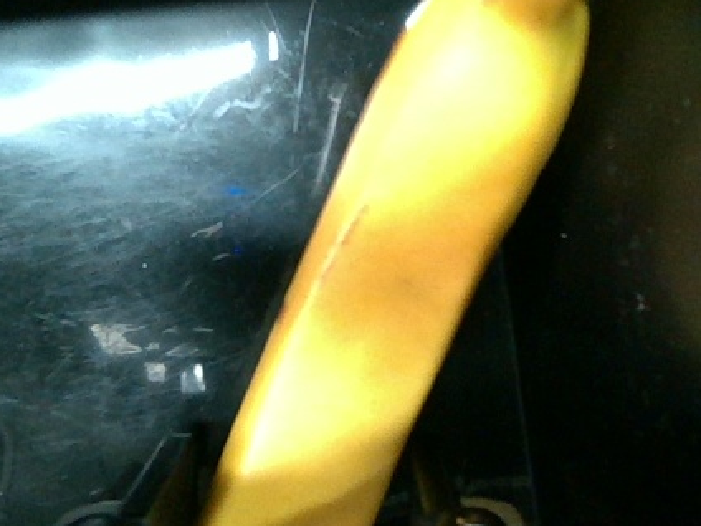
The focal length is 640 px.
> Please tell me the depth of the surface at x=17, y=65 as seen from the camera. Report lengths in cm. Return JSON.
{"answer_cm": 15.0}
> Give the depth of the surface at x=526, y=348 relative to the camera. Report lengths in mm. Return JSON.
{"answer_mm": 168}
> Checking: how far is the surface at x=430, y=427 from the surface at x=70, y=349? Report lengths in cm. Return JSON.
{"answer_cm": 9.6}
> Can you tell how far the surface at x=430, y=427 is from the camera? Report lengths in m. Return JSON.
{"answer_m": 0.176}
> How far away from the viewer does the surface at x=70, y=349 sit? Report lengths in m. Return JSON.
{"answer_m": 0.164}
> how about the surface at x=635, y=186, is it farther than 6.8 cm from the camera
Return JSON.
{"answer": true}
